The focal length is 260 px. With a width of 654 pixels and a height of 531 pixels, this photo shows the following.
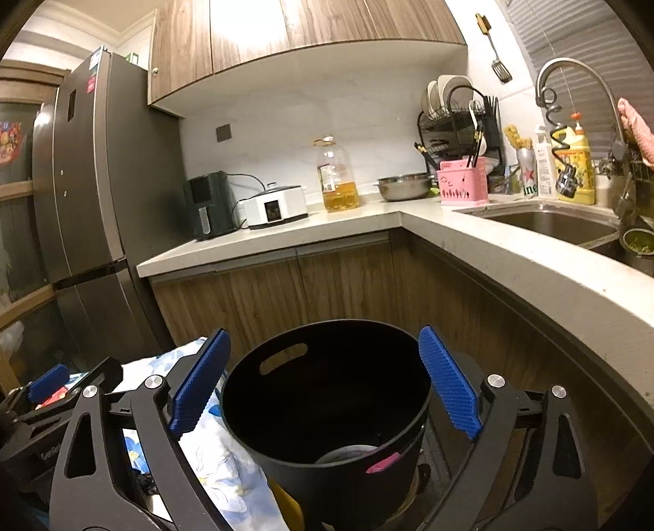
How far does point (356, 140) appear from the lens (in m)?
1.18

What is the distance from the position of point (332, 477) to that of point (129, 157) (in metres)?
1.18

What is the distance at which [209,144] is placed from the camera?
1.18m

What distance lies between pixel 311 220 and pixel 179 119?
1070 mm

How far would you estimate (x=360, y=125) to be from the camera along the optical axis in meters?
1.16

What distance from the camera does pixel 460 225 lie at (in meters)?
0.39

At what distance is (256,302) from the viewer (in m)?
0.83

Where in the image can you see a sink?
(550, 221)

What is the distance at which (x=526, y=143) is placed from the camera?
23.36 inches

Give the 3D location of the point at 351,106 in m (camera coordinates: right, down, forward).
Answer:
(0.129, -0.817, 1.125)

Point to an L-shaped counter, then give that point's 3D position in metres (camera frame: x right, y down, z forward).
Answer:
(516, 263), at (0.203, -0.002, 0.218)

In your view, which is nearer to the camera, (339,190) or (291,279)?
(291,279)

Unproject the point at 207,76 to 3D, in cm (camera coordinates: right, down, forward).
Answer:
(-50.7, -80.3, 77.0)

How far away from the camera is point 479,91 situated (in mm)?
795

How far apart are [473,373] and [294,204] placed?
3.239 ft

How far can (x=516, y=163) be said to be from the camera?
738 millimetres

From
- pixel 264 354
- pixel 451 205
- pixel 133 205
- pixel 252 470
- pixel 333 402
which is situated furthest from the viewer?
pixel 133 205

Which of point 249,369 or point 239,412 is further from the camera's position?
point 249,369

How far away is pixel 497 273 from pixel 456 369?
0.803ft

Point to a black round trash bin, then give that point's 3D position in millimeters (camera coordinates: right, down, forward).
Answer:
(328,413), at (3, 248, 376)
